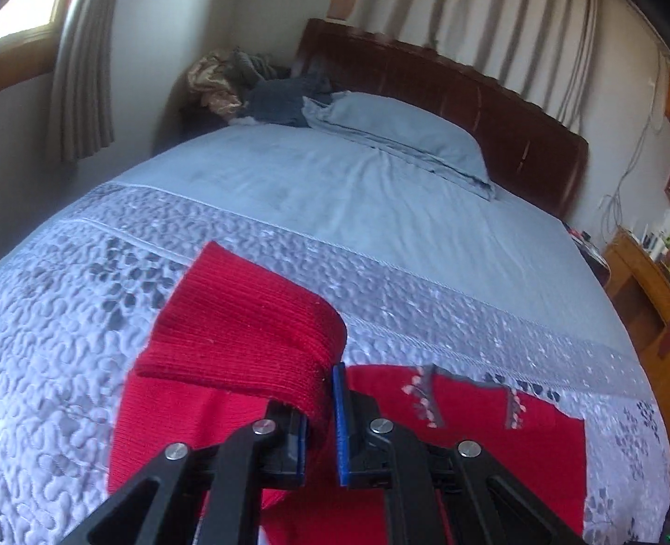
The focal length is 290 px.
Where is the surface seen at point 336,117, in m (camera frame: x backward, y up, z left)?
(-0.998, 0.607, -0.011)

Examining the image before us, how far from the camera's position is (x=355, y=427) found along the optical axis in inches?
2.96

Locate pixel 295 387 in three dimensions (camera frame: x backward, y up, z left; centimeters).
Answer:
(-8.8, -3.8, 1.3)

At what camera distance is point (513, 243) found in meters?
0.768

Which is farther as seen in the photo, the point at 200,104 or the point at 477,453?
the point at 200,104

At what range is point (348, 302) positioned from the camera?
40.8 cm

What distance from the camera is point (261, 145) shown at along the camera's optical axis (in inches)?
32.82

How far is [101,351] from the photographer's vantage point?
0.224m

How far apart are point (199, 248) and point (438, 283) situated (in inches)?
16.52

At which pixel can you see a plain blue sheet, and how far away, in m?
(367, 200), 0.691 m

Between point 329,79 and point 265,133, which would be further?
point 329,79

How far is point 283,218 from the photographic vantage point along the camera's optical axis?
0.531 m

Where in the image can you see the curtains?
(83, 74)

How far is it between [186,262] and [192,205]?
0.173 m

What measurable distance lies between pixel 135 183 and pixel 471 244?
0.823 metres

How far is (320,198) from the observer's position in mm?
634

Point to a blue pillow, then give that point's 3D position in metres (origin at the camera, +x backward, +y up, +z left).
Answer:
[414,130], at (-1.011, 0.571, -0.319)

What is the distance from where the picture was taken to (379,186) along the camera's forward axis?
0.776 meters

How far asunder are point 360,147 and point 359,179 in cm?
32.3

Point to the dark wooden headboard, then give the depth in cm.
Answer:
(484, 106), 116.5 cm
